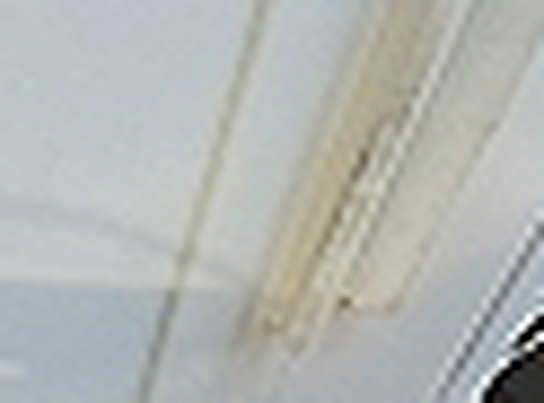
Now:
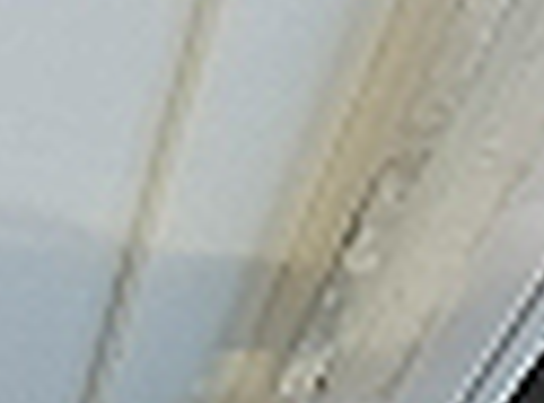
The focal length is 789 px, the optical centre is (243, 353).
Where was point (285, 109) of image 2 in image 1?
[314, 77]
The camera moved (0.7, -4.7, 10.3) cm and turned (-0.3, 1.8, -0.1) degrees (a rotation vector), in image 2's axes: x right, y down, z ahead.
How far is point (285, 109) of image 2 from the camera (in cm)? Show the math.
Same point in image 1: (314, 77)
Lens distortion: small
Corrected for the turn = (314, 77) rotated by (0.3, -1.8, 0.1) degrees = (290, 73)
Shift in y = 73 − 109 = -36 px
Pixels from centre = 73 − 353 = -280 px
Depth = (focal length × move down − pixels from centre × move ahead) / shift = (789 × (-4.7) − (-280) × 10.3) / (-36) = (-3708.3 − (-2884)) / (-36) = -824.3 / (-36) = 22.9 cm
